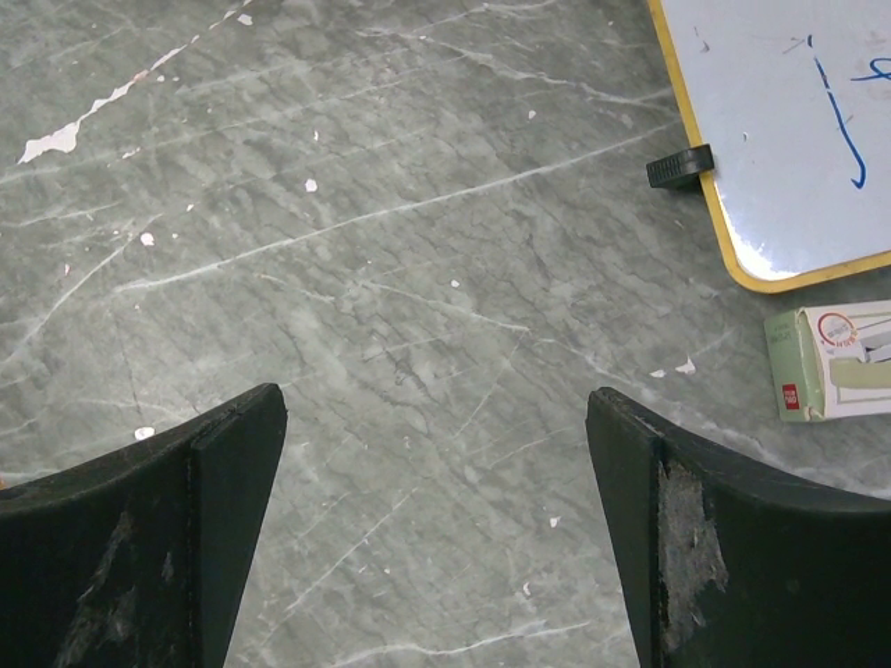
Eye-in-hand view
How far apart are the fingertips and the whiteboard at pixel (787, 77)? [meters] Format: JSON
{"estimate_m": 0.240}
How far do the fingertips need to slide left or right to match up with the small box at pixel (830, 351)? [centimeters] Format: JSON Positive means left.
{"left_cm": -17.8}
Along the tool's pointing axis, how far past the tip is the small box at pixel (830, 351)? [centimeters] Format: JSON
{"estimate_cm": 7.2}
